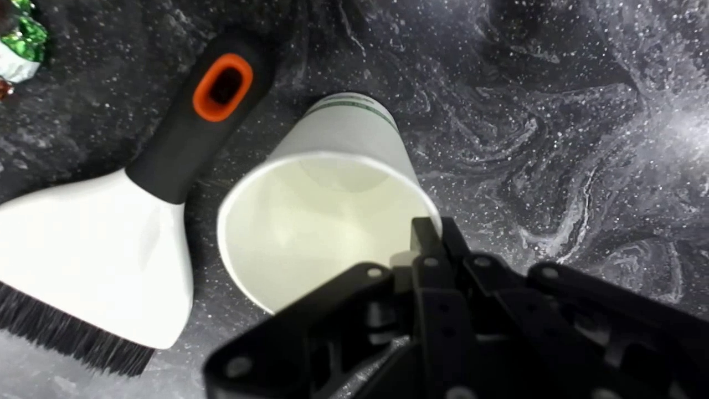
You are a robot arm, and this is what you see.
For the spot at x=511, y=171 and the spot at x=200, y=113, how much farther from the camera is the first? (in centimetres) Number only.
5.8
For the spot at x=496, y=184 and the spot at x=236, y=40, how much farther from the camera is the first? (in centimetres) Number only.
6.6
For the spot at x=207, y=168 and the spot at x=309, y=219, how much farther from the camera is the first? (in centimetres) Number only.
4.7
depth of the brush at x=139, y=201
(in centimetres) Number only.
23.2
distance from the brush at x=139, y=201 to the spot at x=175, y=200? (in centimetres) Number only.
2.0
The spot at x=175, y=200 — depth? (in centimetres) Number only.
23.5
